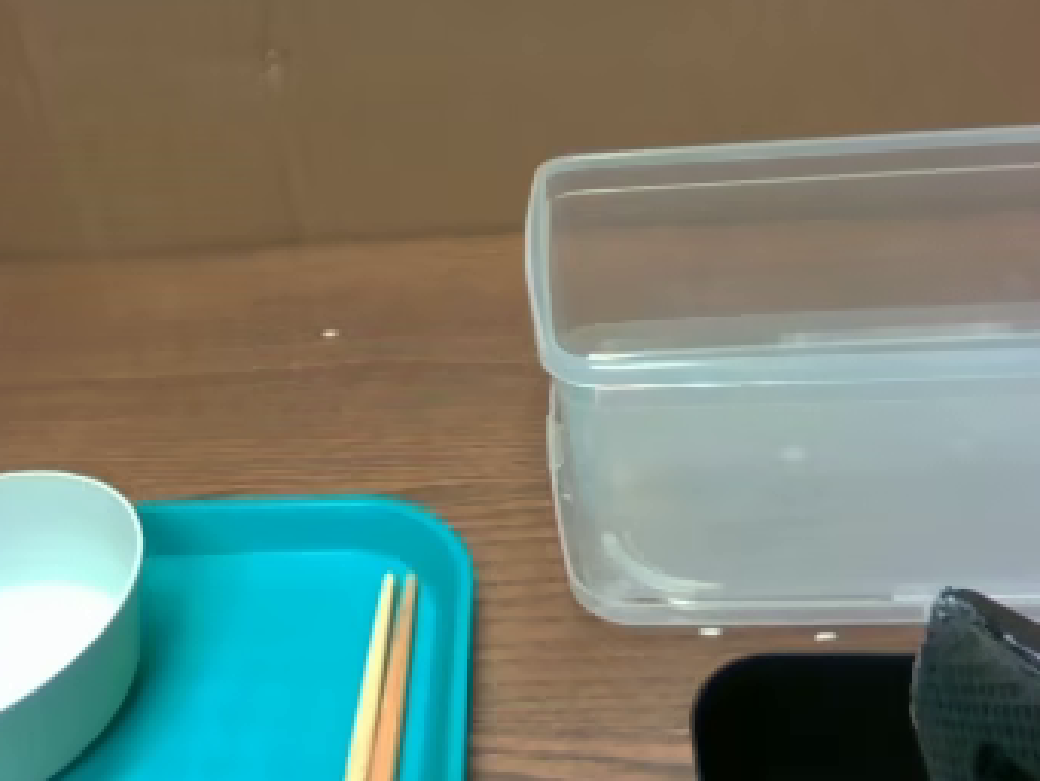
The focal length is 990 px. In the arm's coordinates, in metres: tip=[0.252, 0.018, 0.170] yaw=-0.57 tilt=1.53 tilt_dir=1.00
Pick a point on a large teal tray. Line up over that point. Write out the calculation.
Large teal tray: at (221, 748)
Going straight down, the gripper lands: below the picture
Error right in the picture ≈ -0.086 m
Error up in the picture ≈ 0.137 m
Picture right, in the arm's axes = (cos(yaw), sin(yaw)) = (cos(-0.57), sin(-0.57)) = (0.842, -0.540)
Picture up, in the arm's axes = (-sin(yaw), cos(yaw)) = (0.540, 0.842)
Move = error right · picture right + error up · picture up = -0.086 · (0.842, -0.540) + 0.137 · (0.540, 0.842) = (0.002, 0.162) m
Target = tip + move = (0.252, 0.018) + (0.002, 0.162) = (0.254, 0.180) m
Distance to move = √(0.002² + 0.162²) = 0.162 m
Lined up before the move (within 0.02 m)? 0.162 ≥ 0.02, so no
